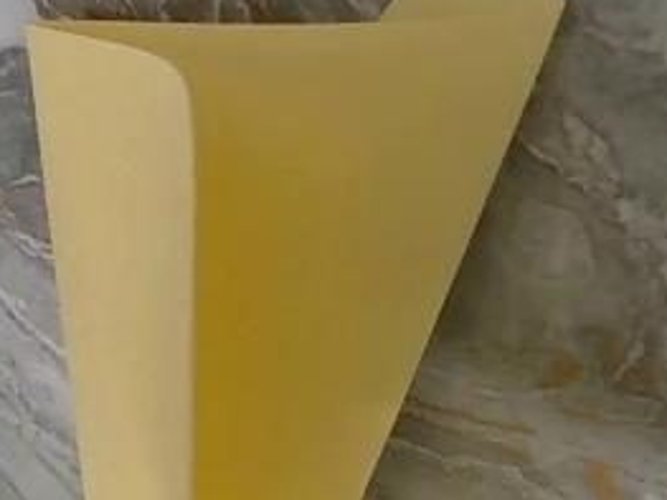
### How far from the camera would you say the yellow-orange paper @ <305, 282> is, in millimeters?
101 millimeters

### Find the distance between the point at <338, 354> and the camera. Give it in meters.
0.107 meters

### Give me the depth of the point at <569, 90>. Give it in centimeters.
9.9 centimeters

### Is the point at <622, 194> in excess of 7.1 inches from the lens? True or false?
false

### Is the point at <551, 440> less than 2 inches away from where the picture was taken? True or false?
false

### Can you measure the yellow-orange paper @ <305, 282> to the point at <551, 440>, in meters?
0.034 meters

